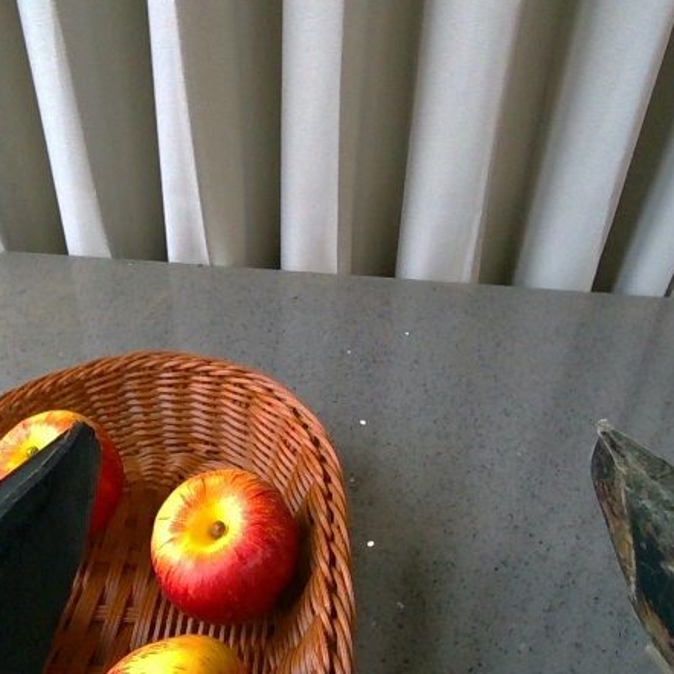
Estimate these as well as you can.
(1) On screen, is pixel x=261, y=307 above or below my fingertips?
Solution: above
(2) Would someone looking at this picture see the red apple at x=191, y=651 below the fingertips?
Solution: yes
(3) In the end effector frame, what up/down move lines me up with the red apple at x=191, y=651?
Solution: 0.153 metres down
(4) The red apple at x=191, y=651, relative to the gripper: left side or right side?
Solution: left
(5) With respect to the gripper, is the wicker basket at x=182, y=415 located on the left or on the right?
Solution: left
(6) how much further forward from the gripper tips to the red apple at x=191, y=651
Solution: 0.056 metres
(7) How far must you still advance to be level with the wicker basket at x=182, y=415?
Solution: 0.246 metres
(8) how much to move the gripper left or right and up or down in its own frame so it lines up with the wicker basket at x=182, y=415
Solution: 0.078 metres left / 0.195 metres down
